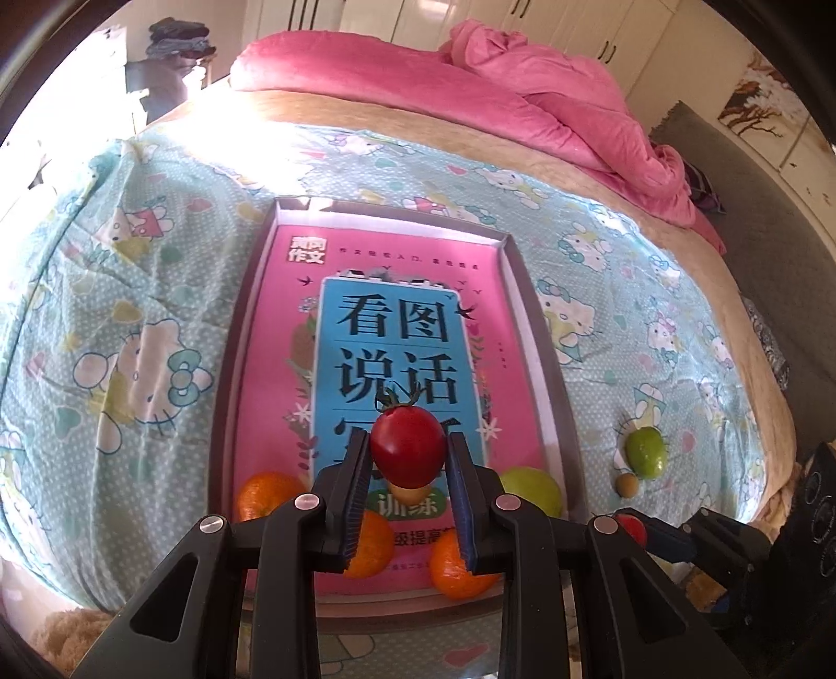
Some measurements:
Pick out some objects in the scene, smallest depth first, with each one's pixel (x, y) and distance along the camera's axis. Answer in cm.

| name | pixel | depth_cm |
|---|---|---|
| orange fruit | [262, 493] | 13.3 |
| orange fruit | [449, 574] | 13.6 |
| orange fruit | [375, 547] | 13.8 |
| small brown fruit | [413, 496] | 16.4 |
| green apple | [535, 486] | 17.1 |
| small brown fruit | [626, 484] | 22.3 |
| green apple | [646, 451] | 23.1 |
| pink book | [348, 306] | 23.5 |

